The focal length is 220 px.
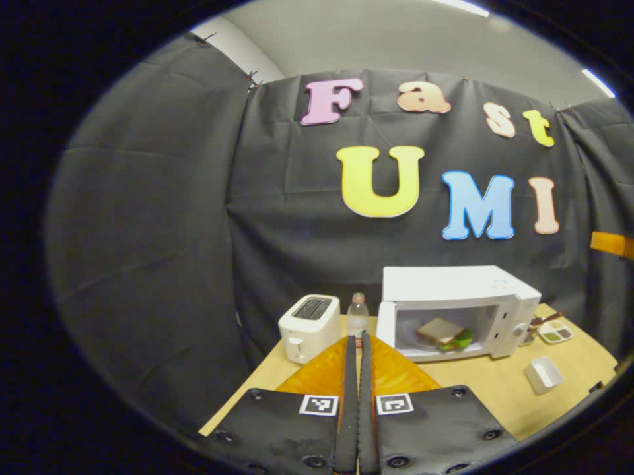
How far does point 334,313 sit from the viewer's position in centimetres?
58.7

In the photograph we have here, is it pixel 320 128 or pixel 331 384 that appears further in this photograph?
pixel 320 128

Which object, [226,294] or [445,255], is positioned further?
[226,294]

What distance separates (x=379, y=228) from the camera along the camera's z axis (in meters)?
0.797

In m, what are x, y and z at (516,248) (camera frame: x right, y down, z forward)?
(0.902, 0.053, 0.643)

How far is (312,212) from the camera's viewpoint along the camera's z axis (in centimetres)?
84.1

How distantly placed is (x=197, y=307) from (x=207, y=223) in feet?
1.282

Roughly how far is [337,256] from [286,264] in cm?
22.5

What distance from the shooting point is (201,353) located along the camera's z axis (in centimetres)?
67.7

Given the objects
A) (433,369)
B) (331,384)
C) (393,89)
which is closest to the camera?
(331,384)

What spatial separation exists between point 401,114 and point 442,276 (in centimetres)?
83.8

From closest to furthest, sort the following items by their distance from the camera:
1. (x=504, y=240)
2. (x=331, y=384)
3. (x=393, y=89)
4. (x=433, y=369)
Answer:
(x=331, y=384)
(x=433, y=369)
(x=504, y=240)
(x=393, y=89)

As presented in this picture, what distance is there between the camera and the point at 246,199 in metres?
0.895

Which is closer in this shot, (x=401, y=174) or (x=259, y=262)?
(x=401, y=174)

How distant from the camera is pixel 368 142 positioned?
81.4 cm

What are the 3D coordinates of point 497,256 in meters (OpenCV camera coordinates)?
(0.794, 0.098, 0.683)

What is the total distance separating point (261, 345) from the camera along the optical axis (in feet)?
3.271

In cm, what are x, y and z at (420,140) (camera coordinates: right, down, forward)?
(43.1, -49.4, 75.8)

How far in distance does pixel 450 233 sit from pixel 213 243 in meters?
0.997

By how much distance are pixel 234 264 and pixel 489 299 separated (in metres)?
0.995

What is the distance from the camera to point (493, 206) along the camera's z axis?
66.8 centimetres

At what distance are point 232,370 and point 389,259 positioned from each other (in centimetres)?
100.4

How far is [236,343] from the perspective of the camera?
884 millimetres
